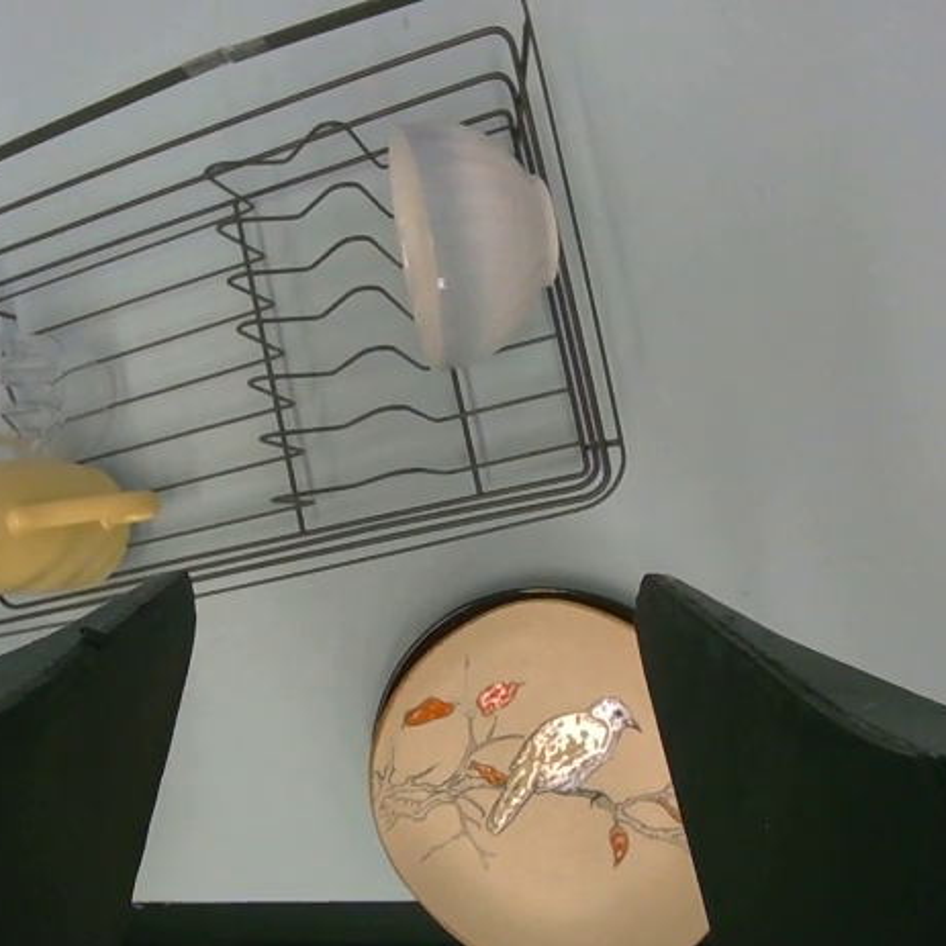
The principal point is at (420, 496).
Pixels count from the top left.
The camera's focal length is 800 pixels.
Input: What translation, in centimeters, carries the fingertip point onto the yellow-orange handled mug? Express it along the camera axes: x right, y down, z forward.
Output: [-20.9, -0.1, 26.5]
